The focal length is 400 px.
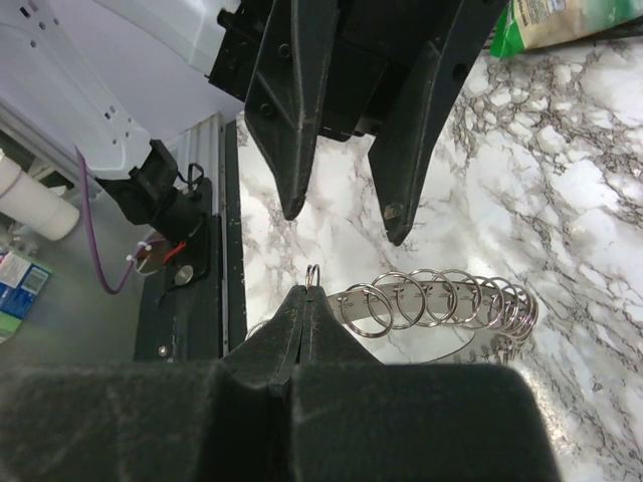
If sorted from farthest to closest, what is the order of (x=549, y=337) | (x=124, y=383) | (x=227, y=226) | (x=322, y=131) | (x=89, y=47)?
(x=89, y=47) → (x=227, y=226) → (x=549, y=337) → (x=322, y=131) → (x=124, y=383)

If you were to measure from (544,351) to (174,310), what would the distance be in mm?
408

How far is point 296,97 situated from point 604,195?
31.2cm

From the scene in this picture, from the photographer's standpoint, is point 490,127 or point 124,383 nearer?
point 124,383

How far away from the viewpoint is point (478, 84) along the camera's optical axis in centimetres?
48.8

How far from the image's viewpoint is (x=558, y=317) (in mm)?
302

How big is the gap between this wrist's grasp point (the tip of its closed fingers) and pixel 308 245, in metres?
0.312

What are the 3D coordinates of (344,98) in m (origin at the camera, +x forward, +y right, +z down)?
(0.204, 0.010, -0.075)

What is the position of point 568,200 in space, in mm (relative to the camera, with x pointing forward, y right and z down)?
(352, 220, -39)

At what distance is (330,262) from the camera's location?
0.433 metres

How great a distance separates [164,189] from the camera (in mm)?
495

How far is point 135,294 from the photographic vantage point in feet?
1.813

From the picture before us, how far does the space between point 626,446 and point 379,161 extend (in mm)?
237

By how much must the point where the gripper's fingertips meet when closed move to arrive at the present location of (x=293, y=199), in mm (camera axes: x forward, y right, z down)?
(4, -6, -37)

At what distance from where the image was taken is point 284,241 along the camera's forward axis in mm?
483

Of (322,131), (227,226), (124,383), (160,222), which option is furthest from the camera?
(227,226)

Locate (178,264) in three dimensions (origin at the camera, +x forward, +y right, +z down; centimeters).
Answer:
(53.6, -19.8, 2.9)

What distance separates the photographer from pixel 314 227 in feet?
1.553

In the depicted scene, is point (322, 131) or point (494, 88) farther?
point (494, 88)

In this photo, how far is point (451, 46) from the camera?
0.558 ft

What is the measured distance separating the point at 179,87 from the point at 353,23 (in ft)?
2.058

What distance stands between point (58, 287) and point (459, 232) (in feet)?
2.117

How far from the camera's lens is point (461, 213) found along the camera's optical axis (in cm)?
39.4

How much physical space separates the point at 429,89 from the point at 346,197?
1.009ft

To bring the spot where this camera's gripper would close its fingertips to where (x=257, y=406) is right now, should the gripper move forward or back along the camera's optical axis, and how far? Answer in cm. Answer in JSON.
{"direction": "back", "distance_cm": 10.5}

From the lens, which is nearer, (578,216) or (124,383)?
(124,383)

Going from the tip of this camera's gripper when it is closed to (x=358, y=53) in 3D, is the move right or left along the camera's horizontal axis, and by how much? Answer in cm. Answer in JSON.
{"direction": "right", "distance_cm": 2.2}
